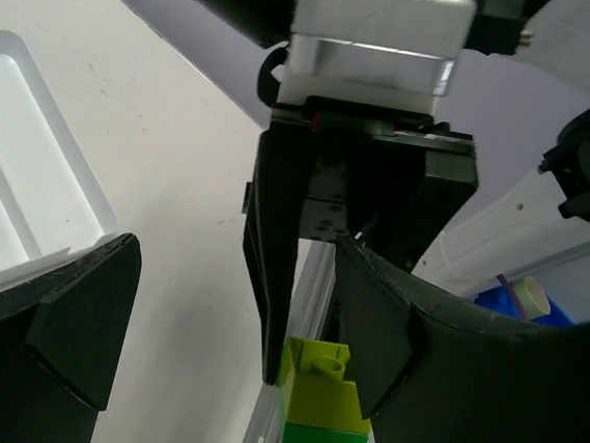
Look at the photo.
(1) how much do we shift the wrist sideways to center the fingers on the yellow-green lego at (318,391)
Write numbers in words.
Solution: Three centimetres right
(2) The white tray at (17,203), relative to the gripper: left side or right side?
Solution: Left
(3) Question for the scene: gripper goes 34 centimetres ahead in its facing direction — is the white tray still beyond it?
Solution: No
(4) What's the depth of the yellow-green lego at (318,391) in this frame? Write numbers in words.
Solution: Fifteen centimetres
